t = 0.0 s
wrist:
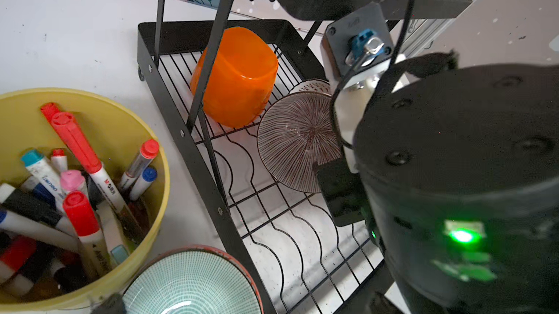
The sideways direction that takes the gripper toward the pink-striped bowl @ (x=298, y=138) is right.
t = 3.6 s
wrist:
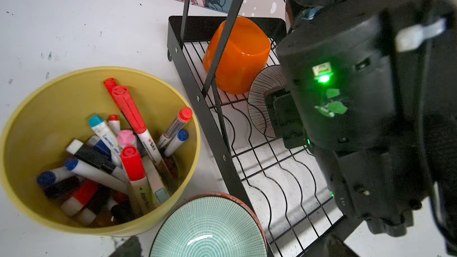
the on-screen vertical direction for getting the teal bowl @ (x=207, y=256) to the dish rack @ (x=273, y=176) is up
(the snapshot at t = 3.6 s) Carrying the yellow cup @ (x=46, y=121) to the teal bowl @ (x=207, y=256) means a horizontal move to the right in the frame.
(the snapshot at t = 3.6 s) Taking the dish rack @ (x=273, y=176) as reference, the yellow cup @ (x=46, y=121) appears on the left side in the photo.
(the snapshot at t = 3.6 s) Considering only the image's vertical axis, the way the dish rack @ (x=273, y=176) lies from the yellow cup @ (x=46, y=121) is down.
